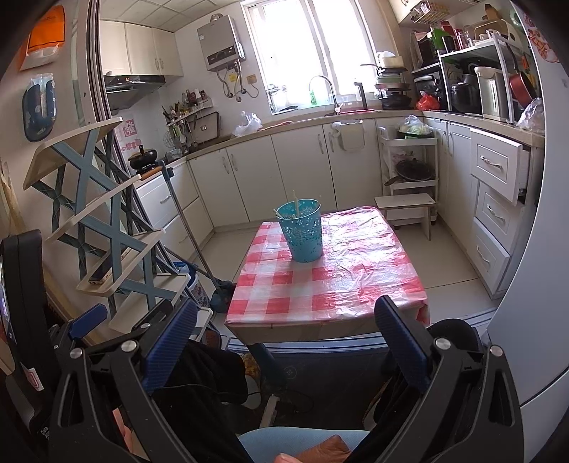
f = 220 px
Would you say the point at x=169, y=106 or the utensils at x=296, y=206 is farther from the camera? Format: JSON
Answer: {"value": "point at x=169, y=106"}
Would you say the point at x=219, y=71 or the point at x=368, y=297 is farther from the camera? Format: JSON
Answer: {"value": "point at x=219, y=71"}
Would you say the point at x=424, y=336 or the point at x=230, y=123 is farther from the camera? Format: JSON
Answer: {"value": "point at x=230, y=123"}
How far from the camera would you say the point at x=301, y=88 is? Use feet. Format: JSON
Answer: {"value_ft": 5.6}
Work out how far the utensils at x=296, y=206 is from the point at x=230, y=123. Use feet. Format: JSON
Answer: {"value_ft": 5.6}
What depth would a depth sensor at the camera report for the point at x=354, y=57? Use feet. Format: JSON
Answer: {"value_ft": 4.7}
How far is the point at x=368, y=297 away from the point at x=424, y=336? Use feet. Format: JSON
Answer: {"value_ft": 1.4}
